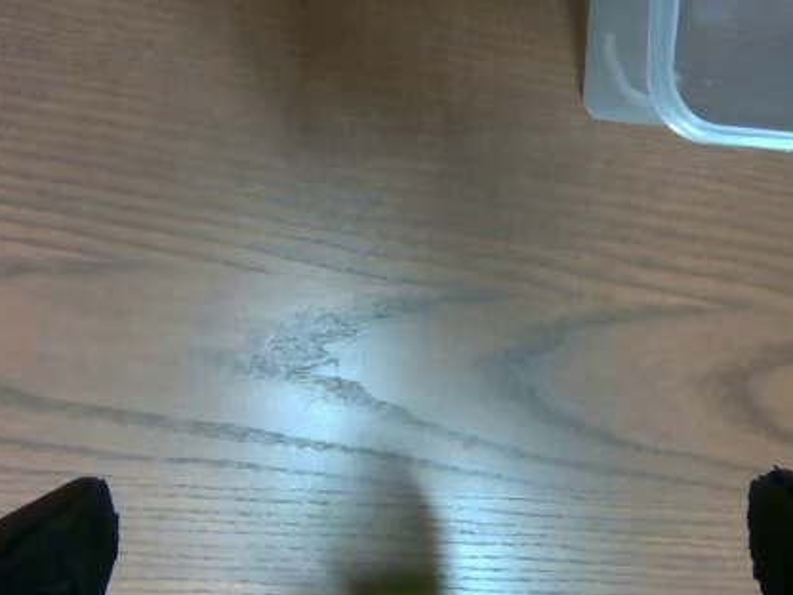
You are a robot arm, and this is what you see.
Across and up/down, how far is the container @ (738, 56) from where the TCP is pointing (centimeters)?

Right by 12.3cm and up by 4.3cm.

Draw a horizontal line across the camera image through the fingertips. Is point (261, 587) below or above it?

Below.

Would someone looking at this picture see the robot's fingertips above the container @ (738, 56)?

No.

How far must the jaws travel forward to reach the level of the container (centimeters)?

Approximately 21.0cm.

